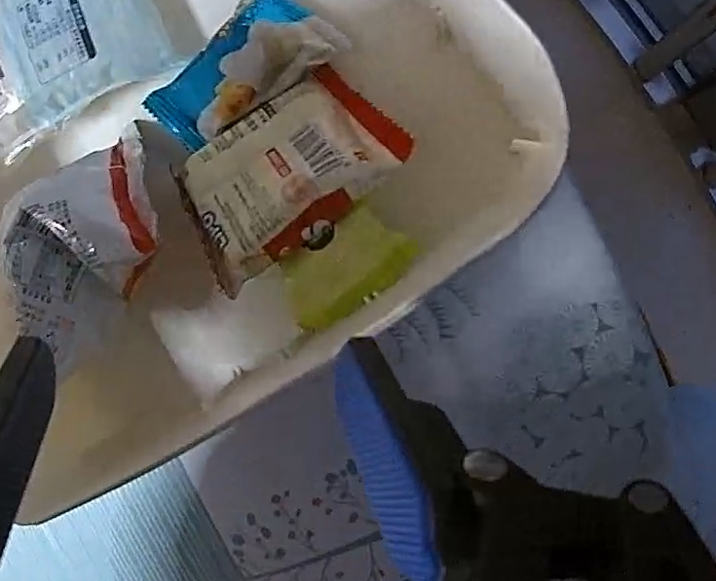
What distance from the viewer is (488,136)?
0.21 metres

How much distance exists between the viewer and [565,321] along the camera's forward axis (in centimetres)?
22.2

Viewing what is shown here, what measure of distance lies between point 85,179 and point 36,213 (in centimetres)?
2.1

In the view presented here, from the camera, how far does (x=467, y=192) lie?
0.22 m

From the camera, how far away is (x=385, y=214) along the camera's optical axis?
22.7 cm

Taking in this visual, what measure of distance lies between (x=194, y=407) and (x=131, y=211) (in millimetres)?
106

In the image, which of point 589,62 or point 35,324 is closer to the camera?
point 35,324

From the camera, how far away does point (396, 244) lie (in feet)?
0.62

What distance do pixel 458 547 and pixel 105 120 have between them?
242 mm

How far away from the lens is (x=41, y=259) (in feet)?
0.63

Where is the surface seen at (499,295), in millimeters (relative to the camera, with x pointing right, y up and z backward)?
(55, -3, -226)

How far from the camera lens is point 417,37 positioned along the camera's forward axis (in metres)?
0.21

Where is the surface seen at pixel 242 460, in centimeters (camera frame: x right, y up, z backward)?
(-4.9, -7.8, -25.9)

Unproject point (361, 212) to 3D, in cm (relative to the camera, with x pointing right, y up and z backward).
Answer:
(0.1, 2.5, -19.3)

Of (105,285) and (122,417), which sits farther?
(122,417)

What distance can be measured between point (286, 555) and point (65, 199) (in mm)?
188

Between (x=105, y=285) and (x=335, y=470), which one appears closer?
(x=105, y=285)

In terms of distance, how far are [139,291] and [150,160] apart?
0.195ft

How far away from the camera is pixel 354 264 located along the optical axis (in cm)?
19.2

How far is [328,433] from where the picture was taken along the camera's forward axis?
248 millimetres

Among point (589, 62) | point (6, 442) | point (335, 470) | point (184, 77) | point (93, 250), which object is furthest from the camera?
point (589, 62)

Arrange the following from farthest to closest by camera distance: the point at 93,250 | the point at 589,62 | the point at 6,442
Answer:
the point at 589,62, the point at 93,250, the point at 6,442

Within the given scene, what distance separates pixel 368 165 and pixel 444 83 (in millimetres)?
55
